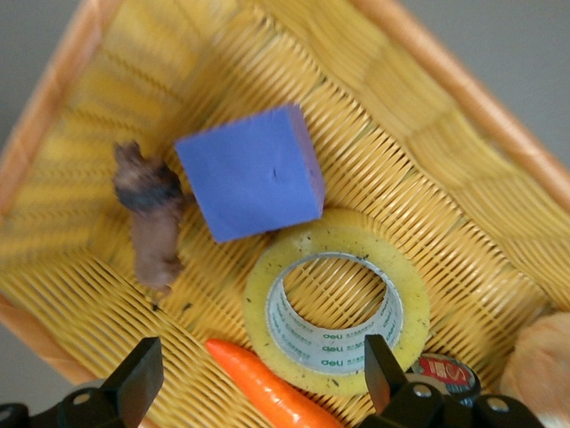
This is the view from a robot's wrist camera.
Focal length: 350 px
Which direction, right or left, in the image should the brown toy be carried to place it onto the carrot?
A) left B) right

B) right

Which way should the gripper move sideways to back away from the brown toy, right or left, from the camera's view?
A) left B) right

B) right

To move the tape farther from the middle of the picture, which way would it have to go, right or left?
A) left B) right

B) right

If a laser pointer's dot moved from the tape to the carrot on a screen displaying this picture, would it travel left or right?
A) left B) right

A) left

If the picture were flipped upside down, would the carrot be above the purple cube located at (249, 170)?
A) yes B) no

A) yes

